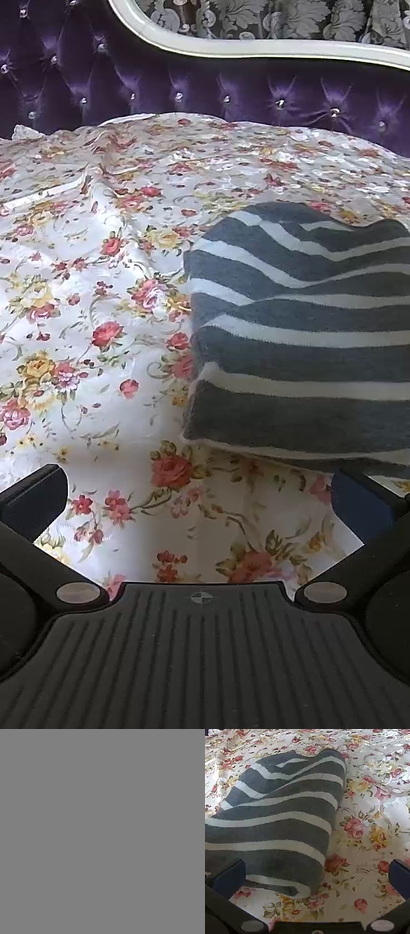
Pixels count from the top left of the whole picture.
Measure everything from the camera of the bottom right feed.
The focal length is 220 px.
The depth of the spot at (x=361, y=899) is 194 mm.
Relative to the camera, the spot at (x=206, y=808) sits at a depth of 384 mm.
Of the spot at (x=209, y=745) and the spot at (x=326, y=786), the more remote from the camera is the spot at (x=209, y=745).
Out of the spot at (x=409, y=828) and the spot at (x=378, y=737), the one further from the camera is the spot at (x=378, y=737).
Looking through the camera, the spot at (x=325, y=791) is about 250 mm away.
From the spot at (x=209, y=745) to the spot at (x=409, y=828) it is 634 mm.
